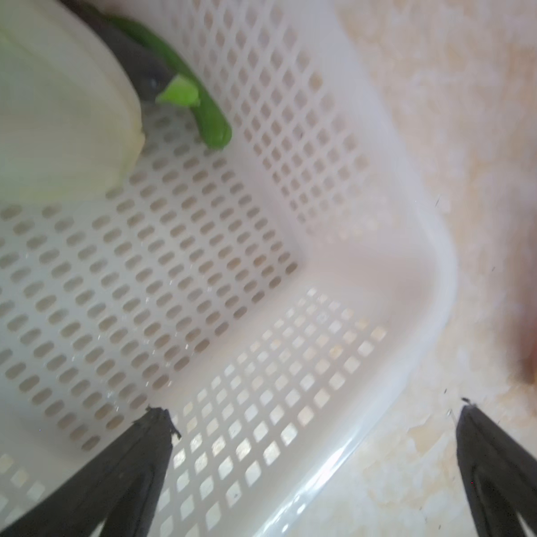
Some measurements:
depth from camera for the white basket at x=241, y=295
Reply in plain English.
Answer:
21.4 cm, roughly.
Determine the axial distance between the fingertips and the green vegetable at x=214, y=129. Reply in plain English.
Answer:
That'd be 14.0 cm.
From the wrist camera view, is the green vegetable at x=214, y=129 on the gripper's left side?
Answer:
Yes.
